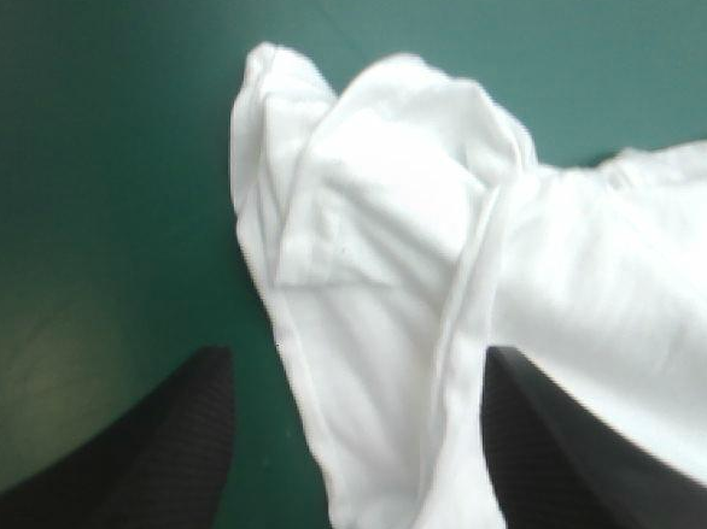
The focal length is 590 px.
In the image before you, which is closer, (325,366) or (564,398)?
(564,398)

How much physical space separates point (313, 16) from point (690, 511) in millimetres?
191

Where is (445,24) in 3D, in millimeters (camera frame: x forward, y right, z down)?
(215, 34, -88)

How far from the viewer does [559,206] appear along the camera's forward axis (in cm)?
22.6

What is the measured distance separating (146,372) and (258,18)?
133 mm

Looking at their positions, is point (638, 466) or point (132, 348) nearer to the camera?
point (638, 466)

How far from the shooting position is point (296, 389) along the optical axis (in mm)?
223

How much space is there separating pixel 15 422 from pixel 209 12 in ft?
0.525

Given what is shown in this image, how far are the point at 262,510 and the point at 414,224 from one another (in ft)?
0.399

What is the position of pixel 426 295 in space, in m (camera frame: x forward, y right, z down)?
(0.221, 0.027, 0.012)

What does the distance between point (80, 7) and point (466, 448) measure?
20.7cm

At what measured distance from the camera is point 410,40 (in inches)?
8.45

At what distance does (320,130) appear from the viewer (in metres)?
0.206

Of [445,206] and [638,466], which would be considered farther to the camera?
[445,206]

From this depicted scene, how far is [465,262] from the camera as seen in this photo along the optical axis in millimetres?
218

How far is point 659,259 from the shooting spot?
23.1cm

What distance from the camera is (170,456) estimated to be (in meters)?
0.086

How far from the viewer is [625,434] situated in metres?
0.231

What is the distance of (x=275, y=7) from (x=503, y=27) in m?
0.084

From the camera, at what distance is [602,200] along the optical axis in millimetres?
228

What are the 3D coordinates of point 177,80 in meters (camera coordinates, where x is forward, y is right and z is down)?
(0.208, -0.062, -0.065)
